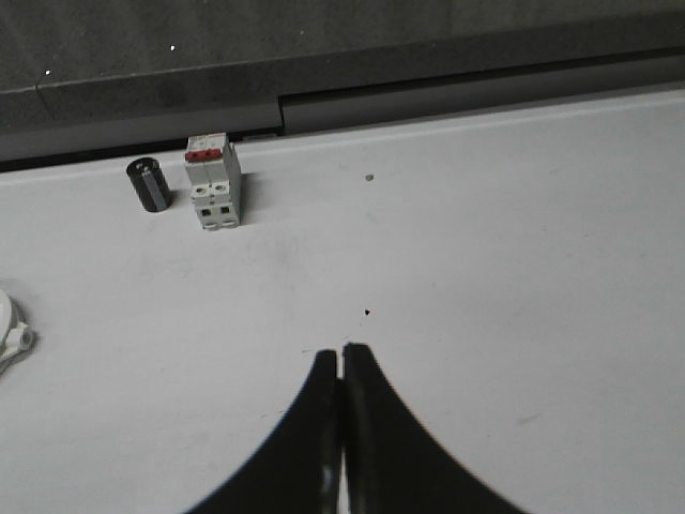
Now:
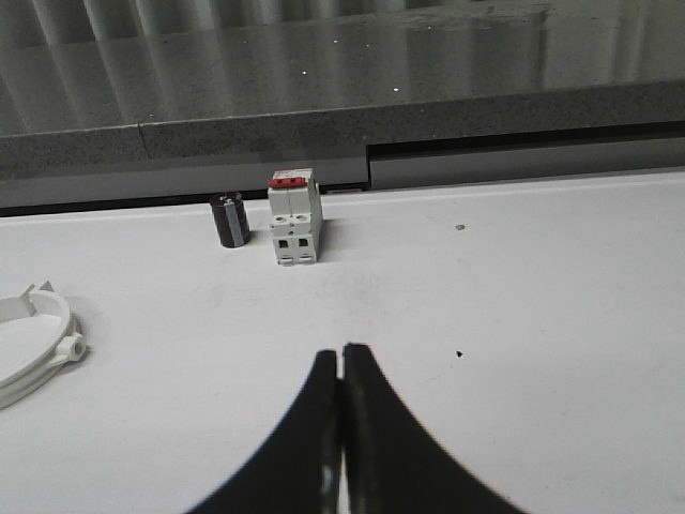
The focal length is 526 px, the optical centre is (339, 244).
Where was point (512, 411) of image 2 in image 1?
[408, 362]
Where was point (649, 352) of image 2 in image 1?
[516, 299]
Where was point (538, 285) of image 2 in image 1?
[435, 238]
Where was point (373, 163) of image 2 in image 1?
[285, 109]
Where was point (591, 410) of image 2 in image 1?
[468, 356]
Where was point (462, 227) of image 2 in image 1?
[371, 177]
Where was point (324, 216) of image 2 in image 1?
[243, 171]
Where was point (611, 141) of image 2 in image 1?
[505, 78]
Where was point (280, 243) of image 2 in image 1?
[203, 212]
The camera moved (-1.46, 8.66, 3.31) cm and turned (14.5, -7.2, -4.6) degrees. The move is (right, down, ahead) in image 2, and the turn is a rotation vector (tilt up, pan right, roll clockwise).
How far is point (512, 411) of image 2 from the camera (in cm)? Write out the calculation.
In image 1: (408, 362)
Lens distortion: small
Corrected for the turn = (408, 362) rotated by (-14.5, 7.2, 4.6) degrees = (471, 528)
Shift in y = 528 − 411 = 117 px
Pixels from centre = 528 − 244 = 284 px
Depth = (focal length × move down − pixels from centre × move ahead) / shift = (526 × 8.66 − 284 × 3.31) / 117 = (4555.16 − 940.04) / 117 = 3615.12 / 117 = 30.9 cm
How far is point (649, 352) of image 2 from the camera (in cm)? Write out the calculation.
In image 1: (516, 299)
Lens distortion: small
Corrected for the turn = (516, 299) rotated by (-14.5, 7.2, 4.6) degrees = (597, 467)
Shift in y = 467 − 352 = 115 px
Pixels from centre = 467 − 244 = 223 px
Depth = (focal length × move down − pixels from centre × move ahead) / shift = (526 × 8.66 − 223 × 3.31) / 115 = (4555.16 − 738.13) / 115 = 3817.03 / 115 = 33.2 cm
